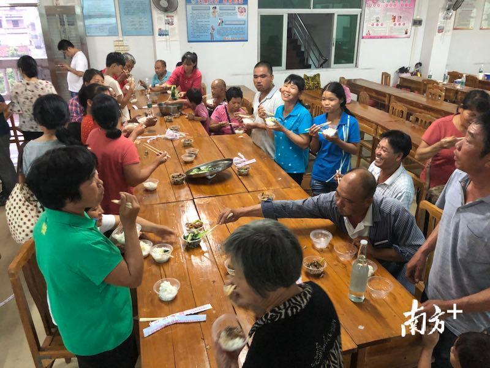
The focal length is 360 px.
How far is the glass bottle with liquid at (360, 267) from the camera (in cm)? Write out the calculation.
Edge pixels: (364, 240), (356, 302)
Physical size ~ 29.4 cm
Size in the image = sqrt((364 - 356)**2 + (302 - 240)**2) = 63 px
Distance from the camera = focal length * physical size / size in the image = 360 * 29.4 / 63 = 168.0 cm
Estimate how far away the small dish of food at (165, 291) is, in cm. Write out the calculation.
Edge pixels: (153, 289), (179, 289)
Physical size ~ 12.9 cm
Size in the image = 179 - 153 = 26 px
Distance from the camera = focal length * physical size / size in the image = 360 * 12.9 / 26 = 178.6 cm
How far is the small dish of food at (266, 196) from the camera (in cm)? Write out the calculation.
Edge pixels: (258, 197), (274, 195)
Physical size ~ 12.5 cm
Size in the image = sqrt((274 - 258)**2 + (197 - 195)**2) = 16 px
Distance from the camera = focal length * physical size / size in the image = 360 * 12.5 / 16 = 281.2 cm
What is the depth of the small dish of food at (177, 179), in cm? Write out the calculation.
Edge pixels: (169, 177), (185, 177)
Physical size ~ 13.4 cm
Size in the image = 185 - 169 = 16 px
Distance from the camera = focal length * physical size / size in the image = 360 * 13.4 / 16 = 301.5 cm
